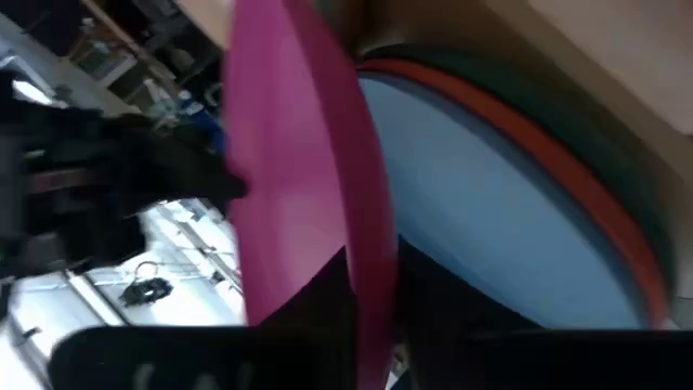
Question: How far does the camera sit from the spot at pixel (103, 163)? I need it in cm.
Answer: 20.6 centimetres

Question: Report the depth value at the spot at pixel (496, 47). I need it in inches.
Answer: 5.7 inches

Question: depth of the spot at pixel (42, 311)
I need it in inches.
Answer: 96.4 inches

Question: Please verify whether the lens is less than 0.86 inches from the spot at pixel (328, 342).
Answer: no

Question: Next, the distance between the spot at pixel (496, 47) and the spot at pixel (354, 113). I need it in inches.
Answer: 3.9 inches

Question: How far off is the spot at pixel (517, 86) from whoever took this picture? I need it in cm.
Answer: 13.6 centimetres

